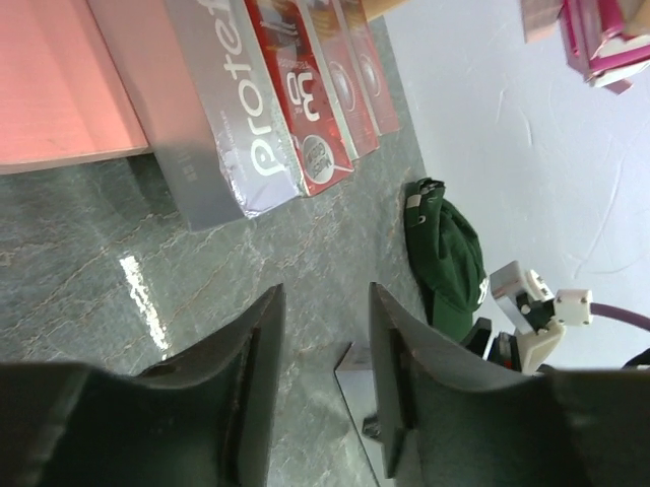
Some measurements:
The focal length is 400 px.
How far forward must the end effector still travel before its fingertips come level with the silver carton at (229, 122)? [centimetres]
The silver carton at (229, 122): 6.3 centimetres.
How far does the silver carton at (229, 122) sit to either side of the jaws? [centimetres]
4.0 centimetres to the left or so.
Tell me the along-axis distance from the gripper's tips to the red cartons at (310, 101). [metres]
About 0.122 metres, forward only.
